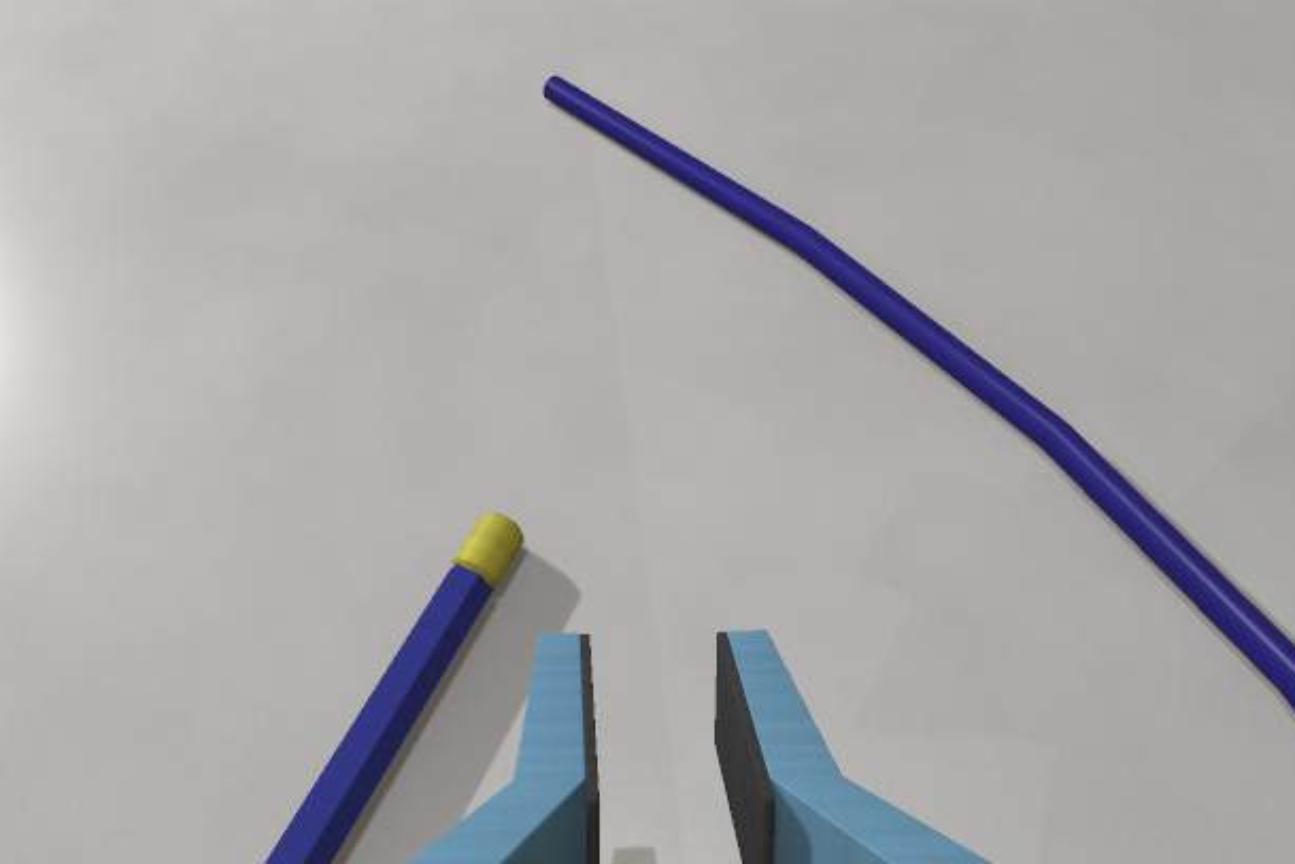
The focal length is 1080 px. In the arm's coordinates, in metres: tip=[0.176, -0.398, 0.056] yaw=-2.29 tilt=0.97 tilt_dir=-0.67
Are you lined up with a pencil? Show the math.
Pencil: at (390, 709)
Going straight down, the gripper lands at: (657, 837)
Error right in the image ≈ -0.041 m
Error up in the image ≈ 0.018 m
Image right, in the arm's axes = (cos(yaw), sin(yaw)) = (cos(-2.29), sin(-2.29)) = (-0.659, -0.752)
Image up, in the arm's axes = (-sin(yaw), cos(yaw)) = (0.752, -0.659)
Move = error right * image right + error up * image up = -0.041 * (-0.659, -0.752) + 0.018 * (0.752, -0.659) = (0.041, 0.019) m
Target = tip + move = (0.176, -0.398) + (0.041, 0.019) = (0.217, -0.379) m
Distance to move = sqrt(0.041^2 + 0.019^2) = 0.045 m
Lined up (within 0.02 m)? 0.045 >= 0.02, so no
